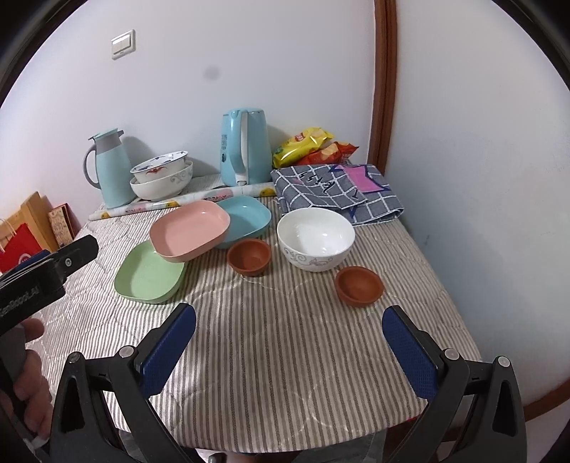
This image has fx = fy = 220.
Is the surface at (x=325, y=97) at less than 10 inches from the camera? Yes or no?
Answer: No.
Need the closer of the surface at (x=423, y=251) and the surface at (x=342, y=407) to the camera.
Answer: The surface at (x=342, y=407).
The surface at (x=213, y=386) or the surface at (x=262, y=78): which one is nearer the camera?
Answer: The surface at (x=213, y=386).
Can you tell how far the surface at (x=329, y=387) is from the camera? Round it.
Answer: 8 inches.
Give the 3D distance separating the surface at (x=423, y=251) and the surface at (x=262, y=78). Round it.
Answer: 27 inches.
